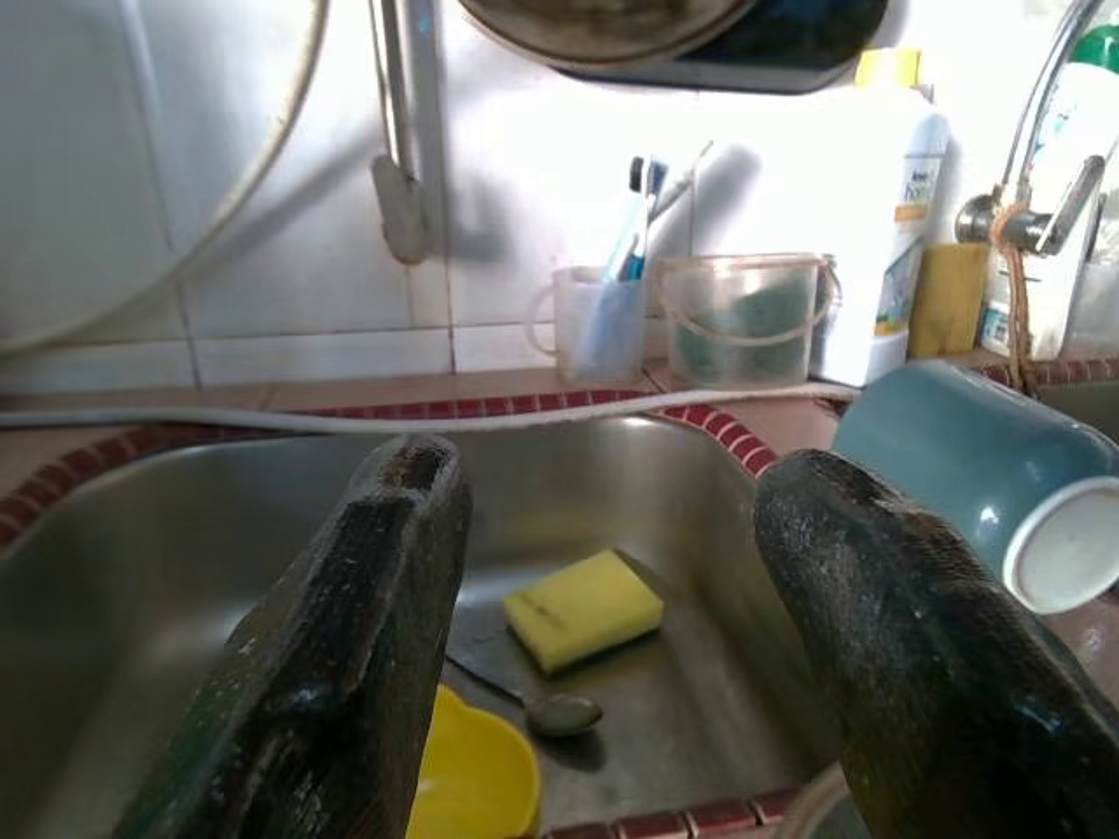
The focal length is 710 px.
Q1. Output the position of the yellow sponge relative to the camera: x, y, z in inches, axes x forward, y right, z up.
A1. (18.8, 0.5, -5.1)

